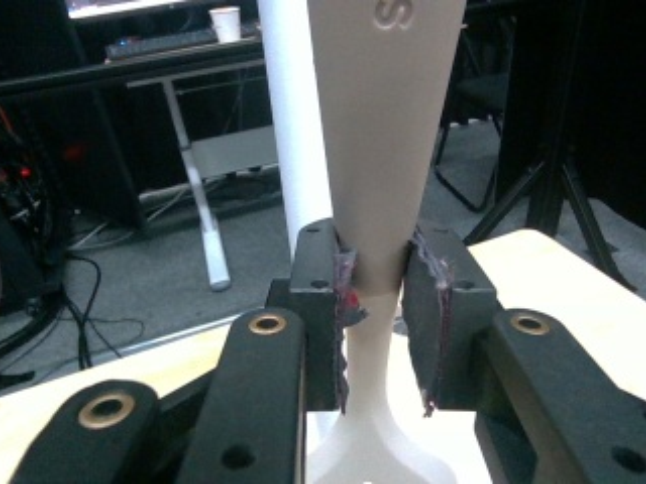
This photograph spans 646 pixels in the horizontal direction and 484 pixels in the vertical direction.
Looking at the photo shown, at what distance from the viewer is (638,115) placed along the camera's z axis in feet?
4.193

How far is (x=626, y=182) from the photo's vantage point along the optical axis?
139.3 cm

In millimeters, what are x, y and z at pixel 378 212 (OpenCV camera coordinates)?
(11, -6, 87)

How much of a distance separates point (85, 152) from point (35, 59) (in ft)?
1.061

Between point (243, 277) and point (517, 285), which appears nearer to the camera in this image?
point (517, 285)

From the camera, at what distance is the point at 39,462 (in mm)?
50

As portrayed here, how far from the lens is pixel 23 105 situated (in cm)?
154.9

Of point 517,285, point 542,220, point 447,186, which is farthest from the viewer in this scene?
point 447,186

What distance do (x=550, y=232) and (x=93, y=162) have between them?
1.656 m

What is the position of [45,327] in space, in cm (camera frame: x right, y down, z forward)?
(-84.5, 26.2, 134.5)

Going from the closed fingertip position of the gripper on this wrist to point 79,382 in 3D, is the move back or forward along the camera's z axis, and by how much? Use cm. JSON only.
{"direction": "forward", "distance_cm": 34.6}

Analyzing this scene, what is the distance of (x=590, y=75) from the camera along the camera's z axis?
4.058ft

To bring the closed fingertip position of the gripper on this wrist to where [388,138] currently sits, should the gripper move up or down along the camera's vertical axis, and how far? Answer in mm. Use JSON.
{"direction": "up", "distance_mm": 20}

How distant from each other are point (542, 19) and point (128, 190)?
143.9 centimetres

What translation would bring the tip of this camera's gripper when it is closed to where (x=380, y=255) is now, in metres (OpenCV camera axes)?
(0.000, 0.001, -0.016)

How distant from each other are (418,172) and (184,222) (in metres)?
1.803

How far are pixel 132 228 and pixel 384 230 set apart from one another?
1827 millimetres

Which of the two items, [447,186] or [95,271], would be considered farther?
[447,186]

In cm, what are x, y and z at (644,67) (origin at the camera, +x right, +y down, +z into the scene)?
(91.5, -49.7, 121.4)

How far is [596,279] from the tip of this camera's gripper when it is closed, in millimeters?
513

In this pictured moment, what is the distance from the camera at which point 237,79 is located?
161.5 centimetres

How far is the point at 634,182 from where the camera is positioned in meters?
1.370

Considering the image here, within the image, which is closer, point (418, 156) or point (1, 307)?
point (418, 156)

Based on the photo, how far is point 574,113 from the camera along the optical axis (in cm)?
129.2

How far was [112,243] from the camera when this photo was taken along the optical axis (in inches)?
67.50

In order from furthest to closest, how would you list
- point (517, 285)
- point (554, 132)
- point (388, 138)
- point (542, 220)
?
point (542, 220), point (554, 132), point (517, 285), point (388, 138)

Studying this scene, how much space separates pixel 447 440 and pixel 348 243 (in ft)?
1.090
